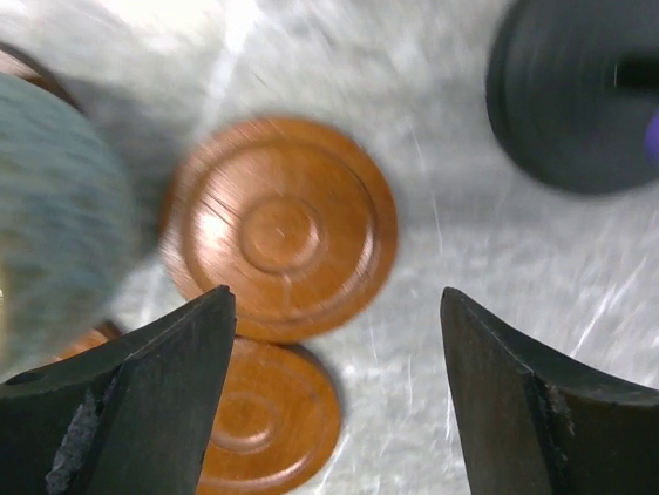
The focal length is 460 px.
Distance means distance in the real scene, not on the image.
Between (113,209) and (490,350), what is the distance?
130 mm

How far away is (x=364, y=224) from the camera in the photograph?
215 millimetres

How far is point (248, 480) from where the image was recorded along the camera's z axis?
0.27 metres

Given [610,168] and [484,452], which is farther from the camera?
[610,168]

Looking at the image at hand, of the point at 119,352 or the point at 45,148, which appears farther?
the point at 45,148

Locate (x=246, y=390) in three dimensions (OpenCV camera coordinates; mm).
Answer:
(-43, 75, 248)

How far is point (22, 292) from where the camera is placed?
0.13 meters

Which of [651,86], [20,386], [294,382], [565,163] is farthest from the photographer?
[294,382]

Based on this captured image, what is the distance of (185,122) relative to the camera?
0.20 meters

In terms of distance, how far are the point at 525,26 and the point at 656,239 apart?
13.8 cm

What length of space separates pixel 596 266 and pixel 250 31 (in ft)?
0.68

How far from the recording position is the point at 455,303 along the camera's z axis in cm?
12.6

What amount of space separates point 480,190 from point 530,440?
0.17 meters

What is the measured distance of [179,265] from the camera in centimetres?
21.9

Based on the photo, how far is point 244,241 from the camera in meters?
0.22

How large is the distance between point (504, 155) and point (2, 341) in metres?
0.20

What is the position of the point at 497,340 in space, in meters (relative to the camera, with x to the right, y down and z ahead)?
(0.035, 0.019, 0.095)

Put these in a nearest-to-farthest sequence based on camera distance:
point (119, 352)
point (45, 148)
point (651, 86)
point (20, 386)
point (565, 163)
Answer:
point (20, 386), point (119, 352), point (45, 148), point (651, 86), point (565, 163)

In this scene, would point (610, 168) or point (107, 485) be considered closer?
point (107, 485)

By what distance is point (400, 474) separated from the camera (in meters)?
0.28

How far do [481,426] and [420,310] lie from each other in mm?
145

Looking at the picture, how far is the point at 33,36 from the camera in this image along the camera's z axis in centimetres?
19.1

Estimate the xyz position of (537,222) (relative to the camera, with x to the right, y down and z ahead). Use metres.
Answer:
(0.106, -0.013, 0.229)
